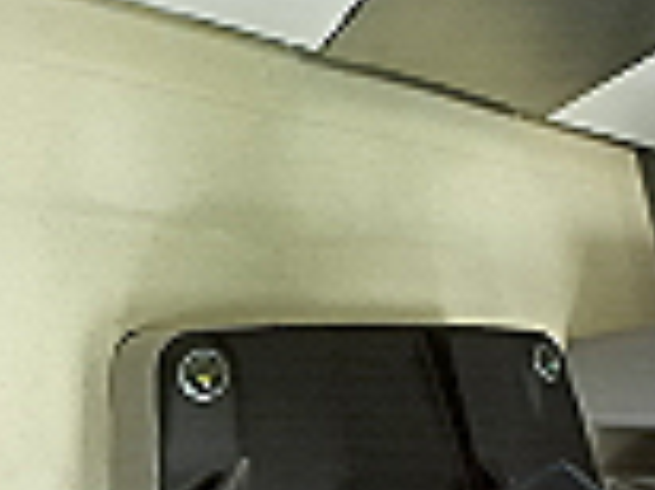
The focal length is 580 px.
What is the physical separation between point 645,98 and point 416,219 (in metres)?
0.62

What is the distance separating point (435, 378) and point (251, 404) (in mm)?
300

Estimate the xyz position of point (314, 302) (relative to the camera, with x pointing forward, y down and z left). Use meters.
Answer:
(1.057, 0.105, 0.024)

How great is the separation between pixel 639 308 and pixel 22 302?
143.0 centimetres

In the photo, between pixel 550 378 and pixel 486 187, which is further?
pixel 486 187

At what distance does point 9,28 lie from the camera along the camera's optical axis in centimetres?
92.9

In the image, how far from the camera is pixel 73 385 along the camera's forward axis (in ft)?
2.72

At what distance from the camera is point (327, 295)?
3.526 ft

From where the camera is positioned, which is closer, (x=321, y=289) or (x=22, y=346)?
(x=22, y=346)

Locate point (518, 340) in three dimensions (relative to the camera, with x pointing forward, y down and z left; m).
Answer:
(0.889, 0.147, -0.293)

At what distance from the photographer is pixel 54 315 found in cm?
84.4

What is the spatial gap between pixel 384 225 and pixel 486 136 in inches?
16.85

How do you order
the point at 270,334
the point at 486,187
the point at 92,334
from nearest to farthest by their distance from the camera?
the point at 270,334 < the point at 92,334 < the point at 486,187

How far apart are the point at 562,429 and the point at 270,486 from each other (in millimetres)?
472

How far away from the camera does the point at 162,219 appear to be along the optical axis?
0.96m

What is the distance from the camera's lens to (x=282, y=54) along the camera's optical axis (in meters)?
1.19

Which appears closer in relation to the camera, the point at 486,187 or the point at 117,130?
the point at 117,130

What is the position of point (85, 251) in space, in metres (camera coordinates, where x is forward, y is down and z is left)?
(0.890, 0.010, 0.374)

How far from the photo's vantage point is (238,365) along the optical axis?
664 mm

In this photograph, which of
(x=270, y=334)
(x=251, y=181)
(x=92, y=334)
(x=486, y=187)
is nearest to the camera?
(x=270, y=334)

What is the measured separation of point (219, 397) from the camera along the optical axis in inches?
25.14

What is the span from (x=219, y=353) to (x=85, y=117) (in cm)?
52.8

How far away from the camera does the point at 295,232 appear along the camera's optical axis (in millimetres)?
1082
